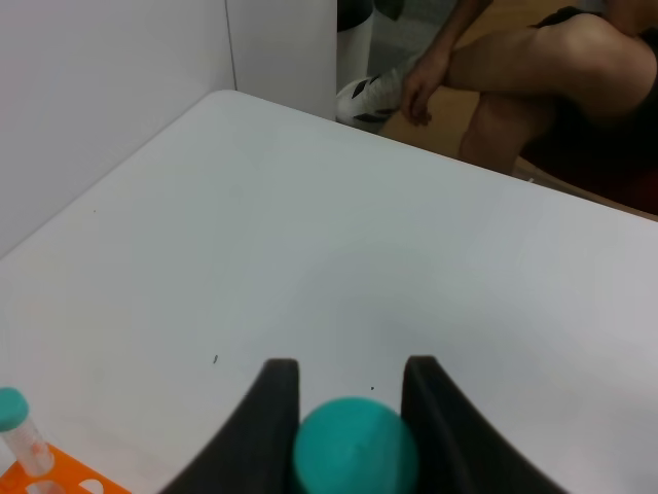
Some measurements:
Operator: Is the tube @ <357, 451> less than 20 cm away from where the picture was taken? Reply YES or NO.
Robot: YES.
Operator: distance camera pixel <470, 262>
Give it in cm. Reply in plain English.
Robot: Close to 55.2 cm.
Operator: camera to pixel <168, 40> distance pls
Give it in cm. Reply in plain English.
Robot: Somewhere near 60.7 cm.
Operator: Give the depth of pixel <475, 477> relative to the camera. Give it in cm. Reply in plain English.
Robot: Looks like 8.1 cm.
Operator: Please tell me the depth of pixel <93, 265> as seen from the camera. Give it in cm. Reply in plain English.
Robot: It's 51.1 cm away.
Operator: What's the front-to-back distance from pixel <388, 434> to pixel <630, 383>, relative to the camera, in cm? Reply in plain English.
Robot: By about 36.9 cm.
